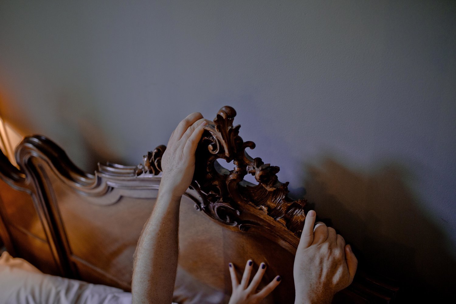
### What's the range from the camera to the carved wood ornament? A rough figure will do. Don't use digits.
seven hundred seventy-two millimetres

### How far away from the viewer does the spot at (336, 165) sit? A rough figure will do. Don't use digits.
seven hundred thirty-nine millimetres

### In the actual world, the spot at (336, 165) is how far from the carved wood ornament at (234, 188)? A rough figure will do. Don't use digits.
two hundred thirty-seven millimetres

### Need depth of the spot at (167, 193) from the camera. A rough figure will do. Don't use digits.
seven hundred sixty-two millimetres

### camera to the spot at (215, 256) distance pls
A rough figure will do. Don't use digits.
nine hundred thirty-five millimetres

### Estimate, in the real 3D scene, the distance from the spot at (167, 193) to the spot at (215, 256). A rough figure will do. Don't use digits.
two hundred eighty-four millimetres

